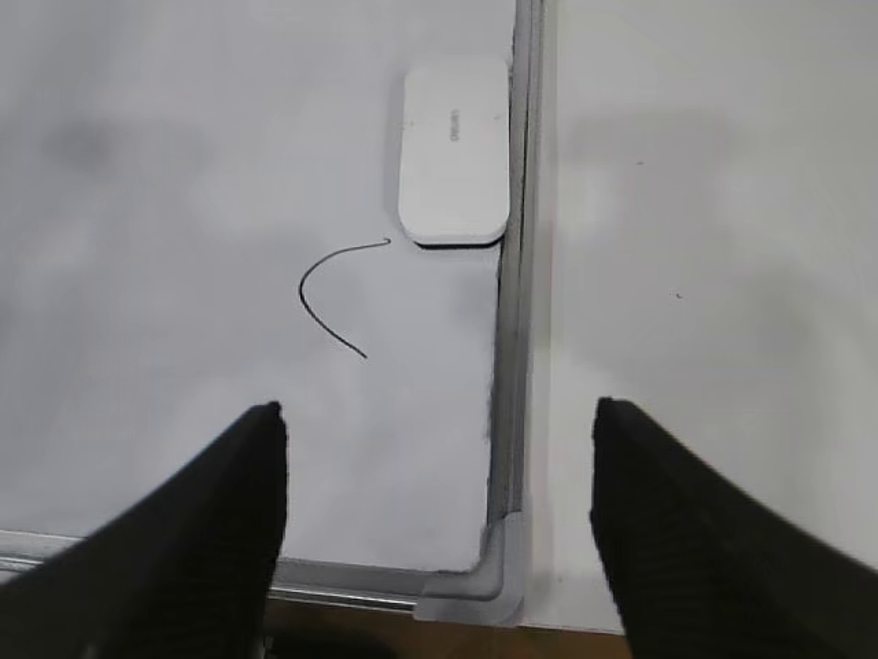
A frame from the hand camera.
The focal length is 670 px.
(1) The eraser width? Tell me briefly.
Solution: Edge to edge, the eraser spans 2.4 inches.
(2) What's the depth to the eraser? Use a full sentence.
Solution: The distance between the camera and the eraser comes out to 15.3 inches.
